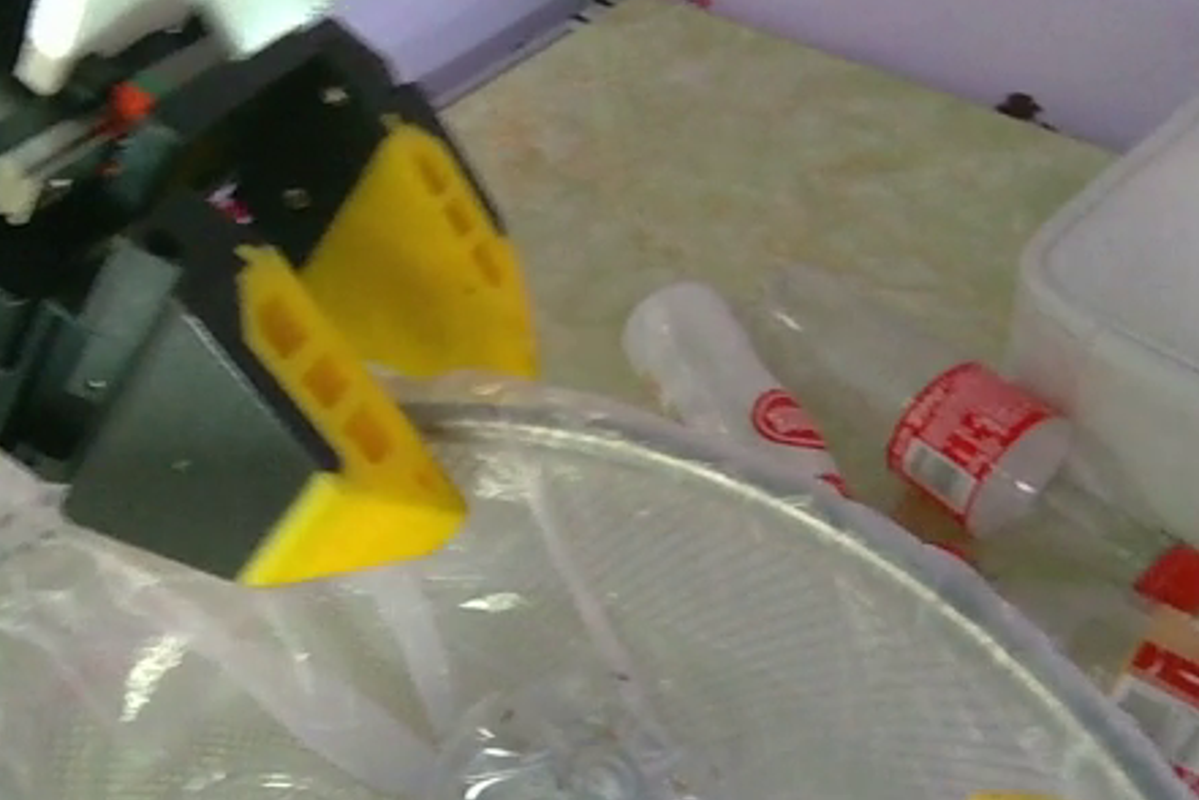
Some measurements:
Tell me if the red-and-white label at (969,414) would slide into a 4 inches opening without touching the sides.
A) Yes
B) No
A

